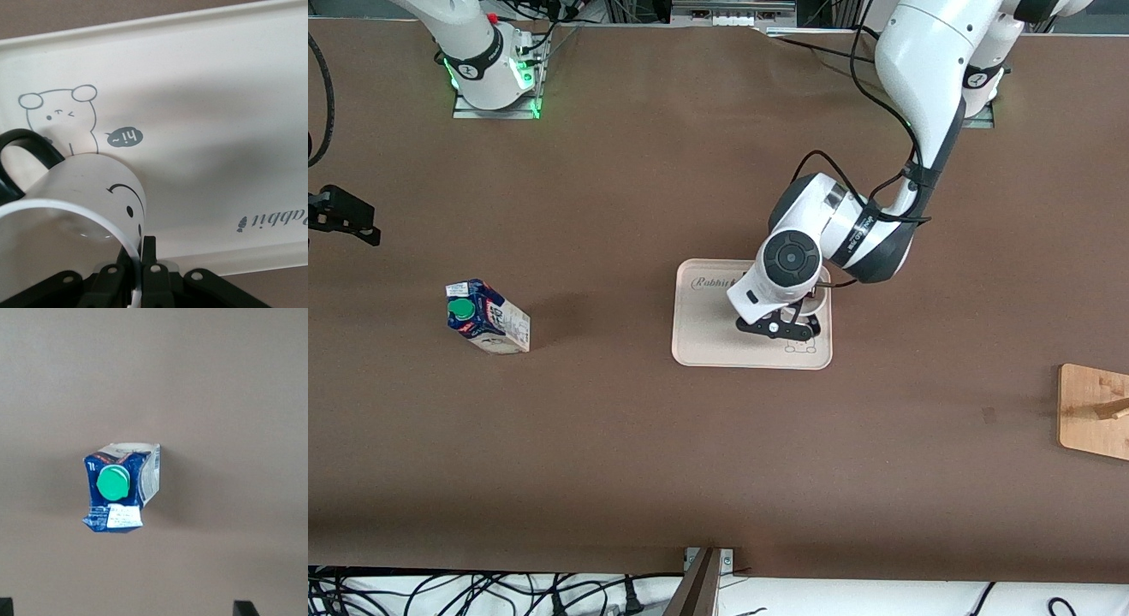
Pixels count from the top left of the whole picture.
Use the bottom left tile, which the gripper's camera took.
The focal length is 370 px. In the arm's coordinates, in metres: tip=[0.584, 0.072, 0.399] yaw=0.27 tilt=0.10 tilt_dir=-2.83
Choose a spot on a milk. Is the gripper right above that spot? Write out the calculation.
Milk: pixel (121, 489)
Where the gripper would land: (167, 482)
Offset right in the image ≈ -0.037 m
Offset up in the image ≈ 0.021 m
Image right, in the arm's axes = (cos(yaw), sin(yaw)) = (cos(0.27), sin(0.27)) = (0.964, 0.267)
Image up, in the arm's axes = (-sin(yaw), cos(yaw)) = (-0.267, 0.964)
Move = offset right × image right + offset up × image up = -0.037 × (0.964, 0.267) + 0.021 × (-0.267, 0.964) = (-0.041, 0.010) m
New position = tip + move = (0.584, 0.072) + (-0.041, 0.010) = (0.543, 0.082) m
Length of the move = √((-0.041)² + 0.010²) = 0.042 m
Lined up (within 0.02 m)? 0.042 ≥ 0.02, so no
